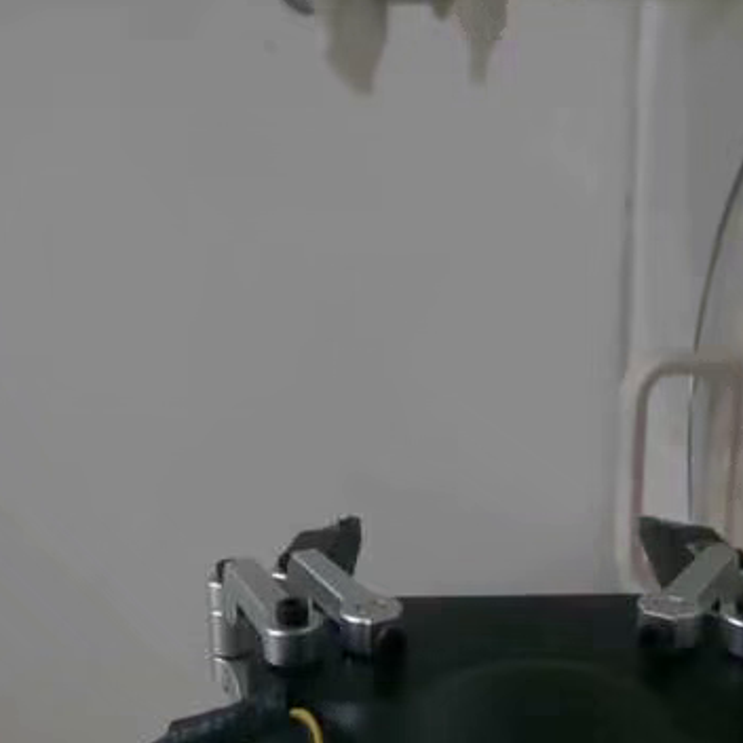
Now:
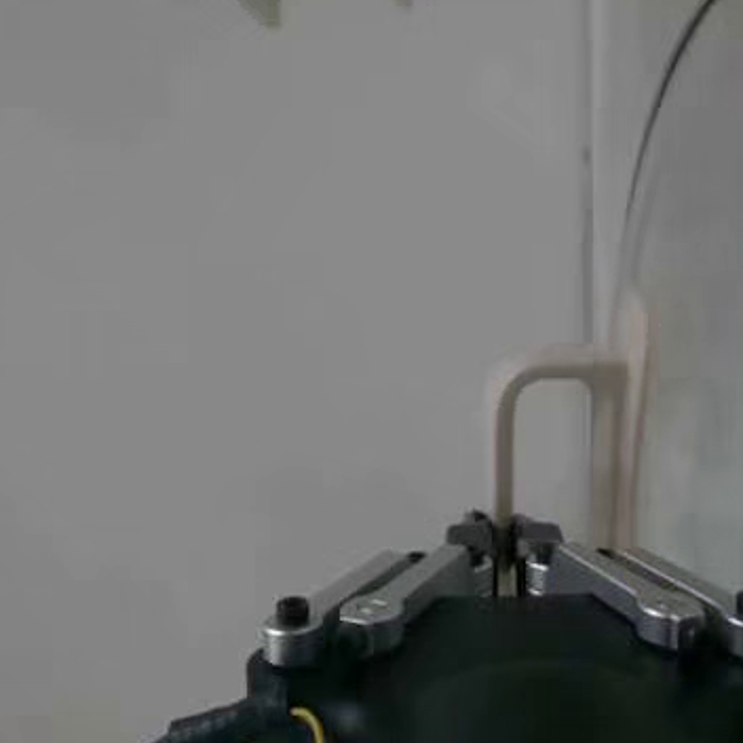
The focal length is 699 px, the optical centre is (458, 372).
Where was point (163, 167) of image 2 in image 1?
[242, 193]
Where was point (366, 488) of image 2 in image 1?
[405, 497]
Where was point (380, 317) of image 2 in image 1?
[429, 340]
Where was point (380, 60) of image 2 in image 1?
[445, 107]
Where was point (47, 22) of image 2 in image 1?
[149, 59]
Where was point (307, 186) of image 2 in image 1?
[370, 217]
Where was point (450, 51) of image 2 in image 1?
[509, 102]
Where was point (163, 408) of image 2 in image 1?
[225, 411]
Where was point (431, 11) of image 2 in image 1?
[494, 65]
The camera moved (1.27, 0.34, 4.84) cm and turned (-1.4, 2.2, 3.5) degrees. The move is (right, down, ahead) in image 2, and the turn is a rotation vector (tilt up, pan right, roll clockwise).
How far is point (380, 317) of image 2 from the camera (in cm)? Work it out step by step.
Match in image 1: (429, 340)
Lens distortion: small
Without the rotation = (429, 340) rotated by (1.4, -2.2, -3.5) degrees = (400, 325)
Shift in x = 400 − 380 = 20 px
Pixels from centre = 400 − 458 = -58 px
Depth = (focal length × move right − pixels from centre × move ahead) / shift = (699 × 1.27 − (-58) × 4.84) / 20 = (887.73 − (-280.72)) / 20 = 1168.45 / 20 = 58.4 cm
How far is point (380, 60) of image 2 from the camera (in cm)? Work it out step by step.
Match in image 1: (445, 107)
Lens distortion: small
Without the rotation = (445, 107) rotated by (1.4, -2.2, -3.5) degrees = (401, 89)
Shift in y = 89 − 60 = 29 px
Pixels from centre = 89 − 372 = -283 px
Depth = (focal length × move down − pixels from centre × move ahead) / shift = (699 × 0.34 − (-283) × 4.84) / 29 = (237.66 − (-1369.72)) / 29 = 1607.38 / 29 = 55.4 cm
